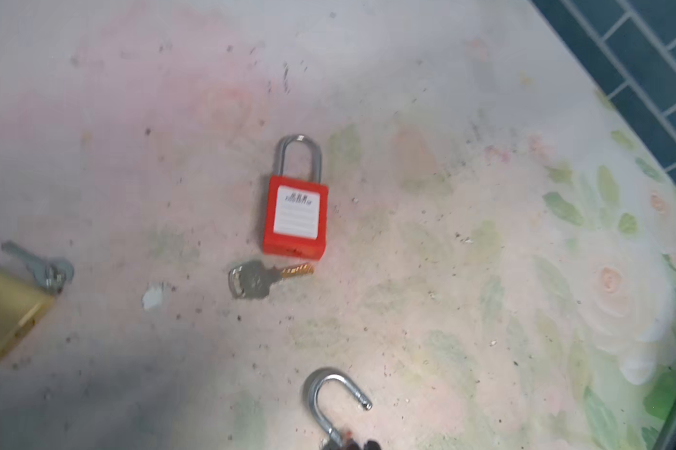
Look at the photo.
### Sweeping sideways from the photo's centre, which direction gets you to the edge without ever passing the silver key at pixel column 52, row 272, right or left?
right

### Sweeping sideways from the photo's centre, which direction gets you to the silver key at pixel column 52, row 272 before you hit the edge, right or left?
left

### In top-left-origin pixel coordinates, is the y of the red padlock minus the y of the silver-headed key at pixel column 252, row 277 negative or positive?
negative

